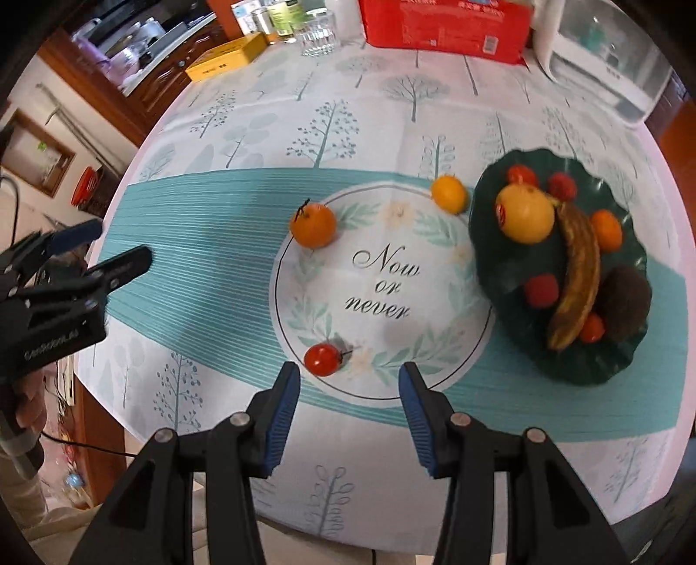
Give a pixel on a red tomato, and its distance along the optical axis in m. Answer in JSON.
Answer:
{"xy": [323, 359], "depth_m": 0.199}

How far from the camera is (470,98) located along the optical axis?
0.844 feet

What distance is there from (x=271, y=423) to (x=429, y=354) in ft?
0.518

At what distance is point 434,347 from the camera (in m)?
0.207

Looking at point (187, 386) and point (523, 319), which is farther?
point (187, 386)

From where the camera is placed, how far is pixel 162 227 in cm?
29.0

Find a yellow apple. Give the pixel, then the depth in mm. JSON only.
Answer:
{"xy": [527, 213], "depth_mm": 168}

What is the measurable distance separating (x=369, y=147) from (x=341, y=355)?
220mm

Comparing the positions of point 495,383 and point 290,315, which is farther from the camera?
point 290,315

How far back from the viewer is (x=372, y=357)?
214mm

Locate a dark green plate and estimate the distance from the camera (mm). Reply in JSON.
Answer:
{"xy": [513, 278], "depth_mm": 197}

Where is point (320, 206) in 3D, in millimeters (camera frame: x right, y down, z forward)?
(-25, -79, 218)

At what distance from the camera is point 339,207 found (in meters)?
0.247

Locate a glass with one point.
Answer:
(318, 37)

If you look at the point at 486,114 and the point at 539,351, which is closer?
the point at 539,351

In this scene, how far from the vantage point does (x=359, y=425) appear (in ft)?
0.667

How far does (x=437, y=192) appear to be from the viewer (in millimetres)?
213

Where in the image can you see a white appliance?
[609,57]

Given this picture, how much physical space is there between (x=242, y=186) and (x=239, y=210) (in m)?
0.035

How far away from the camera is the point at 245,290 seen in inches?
9.67

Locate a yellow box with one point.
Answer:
(226, 57)

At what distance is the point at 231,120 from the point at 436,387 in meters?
0.449

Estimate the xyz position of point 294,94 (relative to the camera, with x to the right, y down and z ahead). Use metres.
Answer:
(-0.081, -0.304, 0.305)
